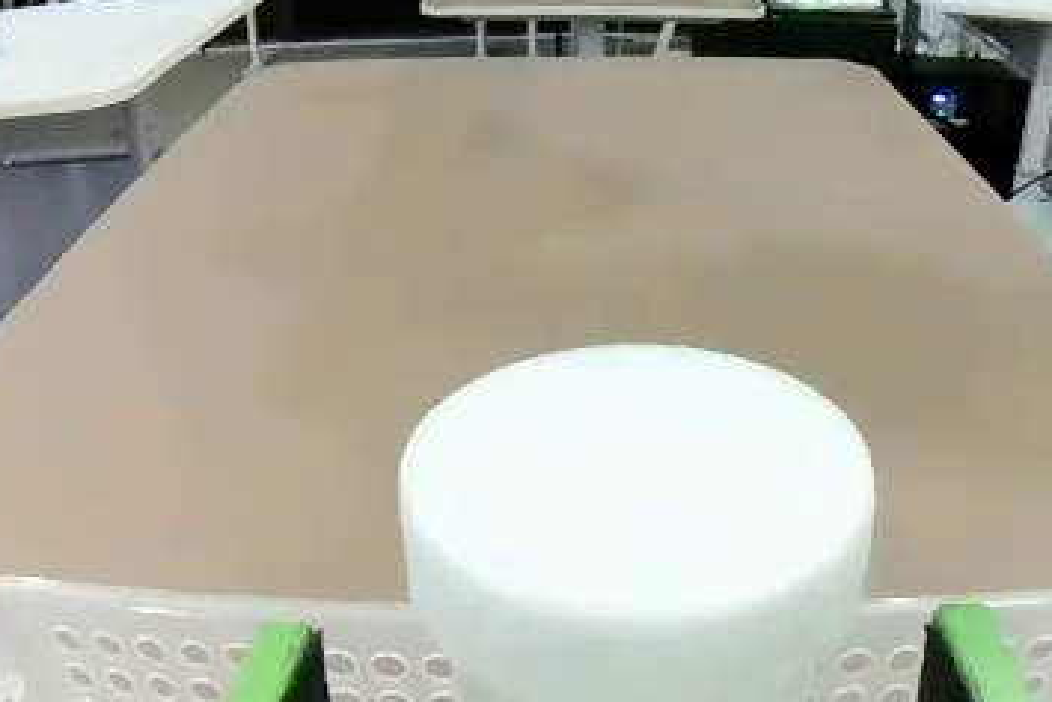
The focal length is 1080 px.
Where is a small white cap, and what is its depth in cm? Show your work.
Pixel: (637, 519)
Edge pixels: (405, 532), (869, 532)
Size in the image = 869 - 405 = 464 px
True size ≈ 4.8 cm
Depth = focal length · true size / size in the image = 1080 · 4.8 / 464 = 11.2 cm
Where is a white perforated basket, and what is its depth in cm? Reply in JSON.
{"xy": [60, 688], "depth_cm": 23.5}
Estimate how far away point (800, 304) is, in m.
0.539
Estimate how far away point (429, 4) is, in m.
1.757
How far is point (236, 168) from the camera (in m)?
0.715
